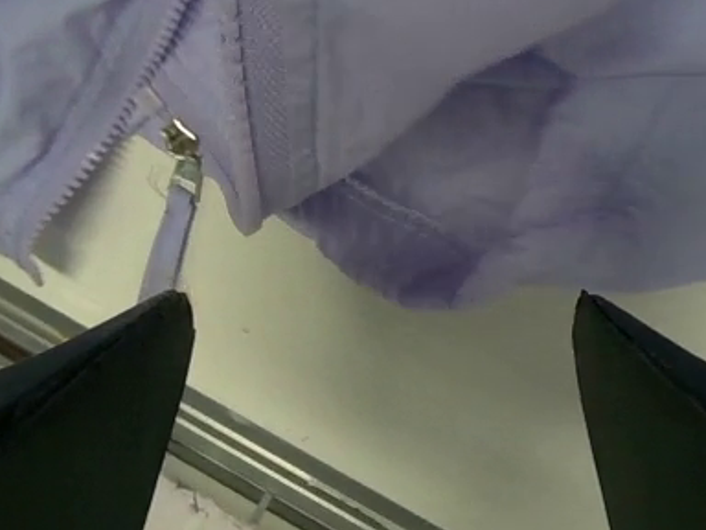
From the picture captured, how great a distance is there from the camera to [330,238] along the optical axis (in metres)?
0.227

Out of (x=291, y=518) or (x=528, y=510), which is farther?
(x=291, y=518)

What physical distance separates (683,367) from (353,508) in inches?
7.65

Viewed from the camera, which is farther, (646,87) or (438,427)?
(438,427)

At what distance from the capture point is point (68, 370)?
10.4cm

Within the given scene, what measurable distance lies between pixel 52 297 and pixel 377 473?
5.48 inches

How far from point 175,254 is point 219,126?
2.06 inches

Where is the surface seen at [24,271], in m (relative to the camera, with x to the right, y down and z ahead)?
(-0.119, 0.002, 0.271)

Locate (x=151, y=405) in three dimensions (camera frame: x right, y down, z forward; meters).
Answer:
(-0.035, 0.025, 0.132)

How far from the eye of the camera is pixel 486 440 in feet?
0.784

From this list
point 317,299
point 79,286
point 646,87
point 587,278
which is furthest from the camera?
point 79,286

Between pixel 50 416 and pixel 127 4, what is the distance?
15.9cm

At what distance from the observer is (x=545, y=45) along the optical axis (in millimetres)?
173

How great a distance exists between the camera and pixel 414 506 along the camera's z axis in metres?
0.262

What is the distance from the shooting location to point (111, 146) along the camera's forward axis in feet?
0.797

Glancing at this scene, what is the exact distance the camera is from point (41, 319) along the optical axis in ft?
0.952

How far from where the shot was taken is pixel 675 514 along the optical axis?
0.094 metres

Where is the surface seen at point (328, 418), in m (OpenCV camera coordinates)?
(-0.008, 0.054, 0.259)

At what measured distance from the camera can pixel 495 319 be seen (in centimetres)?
21.9

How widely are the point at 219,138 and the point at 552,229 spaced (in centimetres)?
10.5

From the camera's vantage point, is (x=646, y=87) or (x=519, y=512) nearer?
(x=646, y=87)

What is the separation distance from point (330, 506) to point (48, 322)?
0.426 feet

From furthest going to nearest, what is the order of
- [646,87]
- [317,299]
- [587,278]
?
[317,299] → [587,278] → [646,87]
